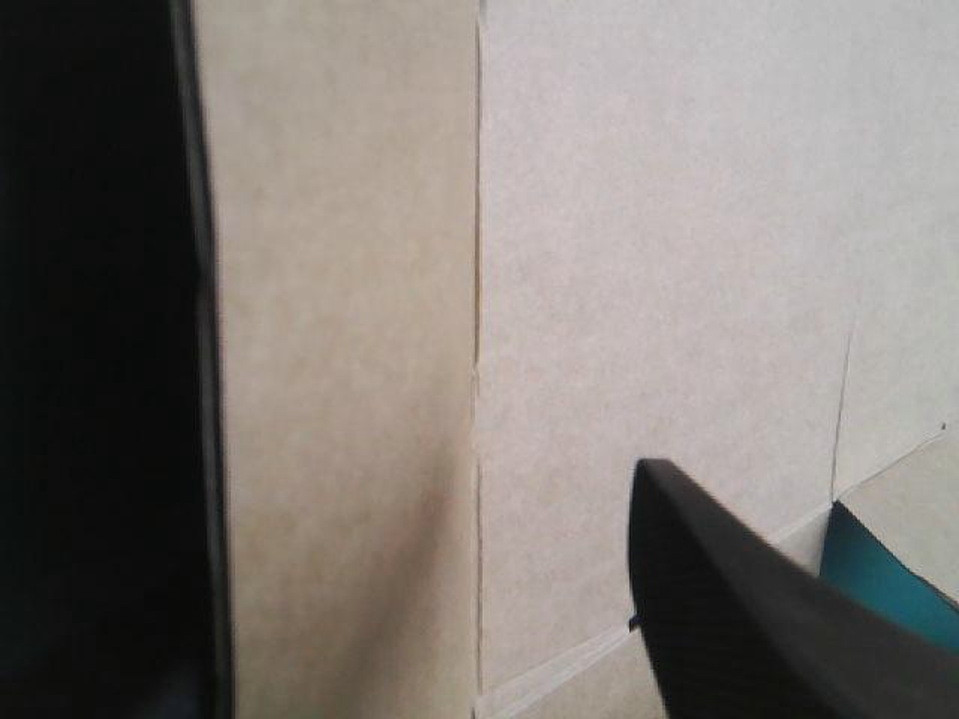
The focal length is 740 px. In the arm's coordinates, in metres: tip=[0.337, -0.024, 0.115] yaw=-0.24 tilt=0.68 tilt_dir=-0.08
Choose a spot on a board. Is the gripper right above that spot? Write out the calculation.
Board: pixel (660, 225)
Spot straight below the gripper: (341, 432)
Offset right in the picture ≈ 0.101 m
Offset up in the picture ≈ 0.034 m
Picture right, in the arm's axes = (cos(yaw), sin(yaw)) = (cos(-0.24), sin(-0.24)) = (0.971, -0.238)
Picture up, in the arm's axes = (-sin(yaw), cos(yaw)) = (0.238, 0.971)
Move = offset right * picture right + offset up * picture up = 0.101 * (0.971, -0.238) + 0.034 * (0.238, 0.971) = (0.106, 0.009) m
Goal = tip + move = (0.337, -0.024) + (0.106, 0.009) = (0.443, -0.015) m
Length of the move = sqrt(0.106^2 + 0.009^2) = 0.106 m
Lined up (within 0.02 m)? 0.106 >= 0.02, so no
